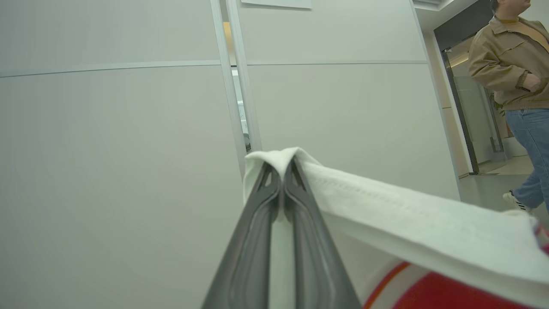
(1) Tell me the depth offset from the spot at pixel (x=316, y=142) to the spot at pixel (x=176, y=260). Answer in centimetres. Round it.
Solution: Approx. -18 cm
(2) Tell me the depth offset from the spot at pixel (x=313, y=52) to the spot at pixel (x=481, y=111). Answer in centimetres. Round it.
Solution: Approx. 238 cm
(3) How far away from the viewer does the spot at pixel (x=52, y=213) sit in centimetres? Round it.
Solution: Approx. 52 cm
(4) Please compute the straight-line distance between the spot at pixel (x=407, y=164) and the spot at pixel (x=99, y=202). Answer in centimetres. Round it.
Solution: Approx. 110 cm
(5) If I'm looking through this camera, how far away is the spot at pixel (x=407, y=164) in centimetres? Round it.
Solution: Approx. 88 cm
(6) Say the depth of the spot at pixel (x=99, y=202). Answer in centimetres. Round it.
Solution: Approx. 56 cm
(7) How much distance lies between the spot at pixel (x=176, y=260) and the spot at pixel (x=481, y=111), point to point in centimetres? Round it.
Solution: Approx. 452 cm
